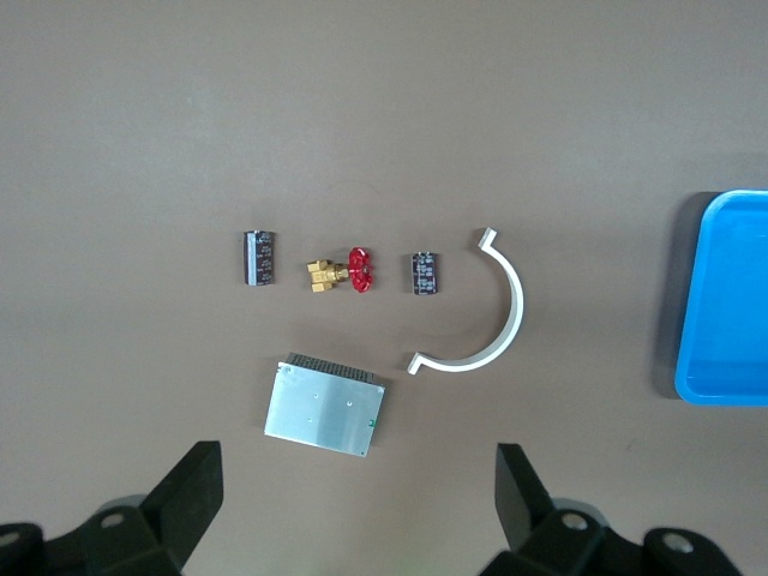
Answer true or false: in the wrist camera view, the gripper is to the left of the white curved clip. -> true
In the camera view, does sliding the red valve wheel toward the white curved clip mean moving it right or left? -> right
